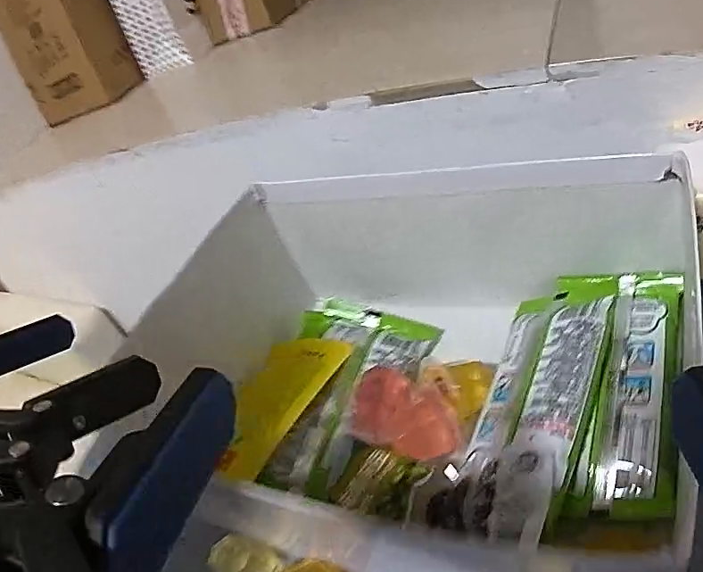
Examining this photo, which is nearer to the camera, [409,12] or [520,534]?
[520,534]

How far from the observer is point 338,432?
12.50 inches

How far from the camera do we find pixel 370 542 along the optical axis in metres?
0.183

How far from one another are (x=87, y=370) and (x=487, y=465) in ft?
2.567

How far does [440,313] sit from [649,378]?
164mm

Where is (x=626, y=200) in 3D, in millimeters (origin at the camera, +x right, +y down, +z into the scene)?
(147, -44, 265)

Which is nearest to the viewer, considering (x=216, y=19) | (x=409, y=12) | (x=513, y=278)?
(x=513, y=278)

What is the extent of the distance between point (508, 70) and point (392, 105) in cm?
9.5

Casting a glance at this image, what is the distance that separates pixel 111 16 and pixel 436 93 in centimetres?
64.3

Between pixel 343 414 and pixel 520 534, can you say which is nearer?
pixel 520 534

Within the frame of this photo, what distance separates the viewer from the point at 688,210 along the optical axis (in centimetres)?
22.0

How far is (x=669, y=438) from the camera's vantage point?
224 mm

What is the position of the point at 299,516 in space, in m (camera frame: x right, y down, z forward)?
(-0.021, 0.084, 0.189)

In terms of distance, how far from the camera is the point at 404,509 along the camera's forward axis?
256 millimetres

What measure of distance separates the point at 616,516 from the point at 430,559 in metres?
0.102

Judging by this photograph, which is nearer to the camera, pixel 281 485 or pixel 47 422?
pixel 47 422

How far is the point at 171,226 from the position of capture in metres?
0.624

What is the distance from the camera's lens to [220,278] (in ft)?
1.190

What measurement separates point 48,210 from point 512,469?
2.439 feet

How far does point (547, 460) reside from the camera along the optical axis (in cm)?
23.1

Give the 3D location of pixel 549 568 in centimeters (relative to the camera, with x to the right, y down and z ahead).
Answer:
(5.6, 8.9, 14.5)

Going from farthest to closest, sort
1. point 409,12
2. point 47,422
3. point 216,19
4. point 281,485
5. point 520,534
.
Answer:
point 216,19, point 409,12, point 281,485, point 520,534, point 47,422

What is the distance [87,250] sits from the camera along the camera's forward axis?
0.758 metres
